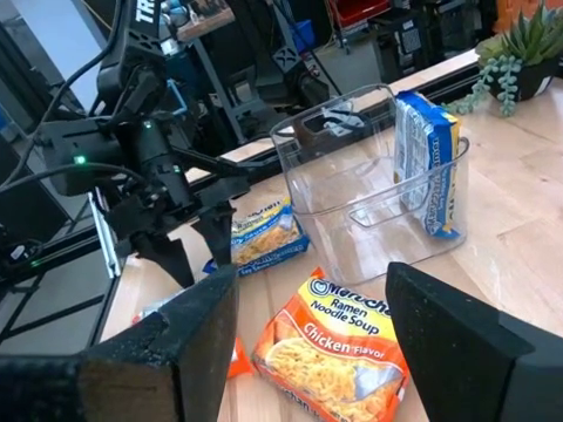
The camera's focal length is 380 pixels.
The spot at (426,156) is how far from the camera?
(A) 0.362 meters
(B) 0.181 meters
A
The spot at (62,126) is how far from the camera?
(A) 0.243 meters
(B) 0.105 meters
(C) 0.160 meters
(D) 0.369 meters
D
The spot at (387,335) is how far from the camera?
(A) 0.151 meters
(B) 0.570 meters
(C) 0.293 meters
C
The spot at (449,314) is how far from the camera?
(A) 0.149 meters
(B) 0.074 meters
B
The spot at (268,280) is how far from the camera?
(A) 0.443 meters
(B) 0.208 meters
A
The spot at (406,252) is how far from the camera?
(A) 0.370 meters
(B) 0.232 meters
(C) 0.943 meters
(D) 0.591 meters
A
